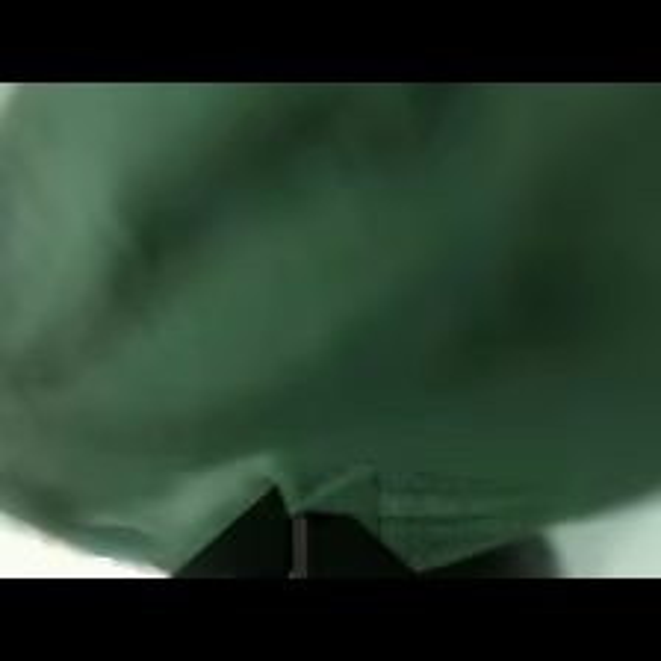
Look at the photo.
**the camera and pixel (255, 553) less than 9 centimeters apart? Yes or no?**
no

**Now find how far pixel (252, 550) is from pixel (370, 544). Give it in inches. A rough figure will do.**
1 inch

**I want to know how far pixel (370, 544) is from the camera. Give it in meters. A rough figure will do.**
0.15 meters

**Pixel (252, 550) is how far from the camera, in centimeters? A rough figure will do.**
14 centimeters

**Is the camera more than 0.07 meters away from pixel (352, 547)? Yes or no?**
yes

